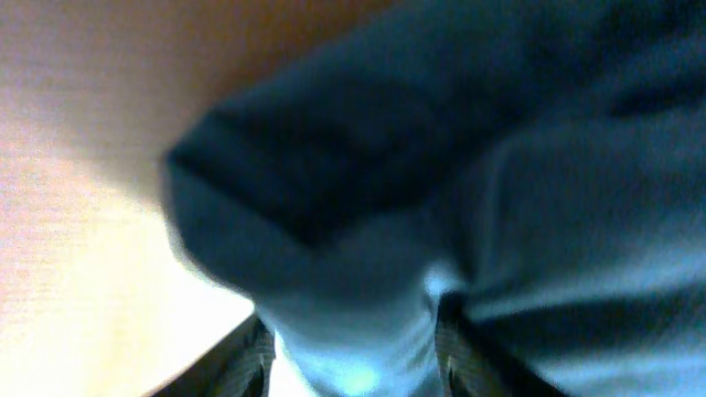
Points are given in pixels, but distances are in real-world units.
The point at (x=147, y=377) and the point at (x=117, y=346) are 2.9 cm apart.
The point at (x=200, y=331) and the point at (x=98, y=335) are 3.3 cm apart.
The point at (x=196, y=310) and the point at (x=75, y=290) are 3.5 cm apart.
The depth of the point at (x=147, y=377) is 14.8 cm.
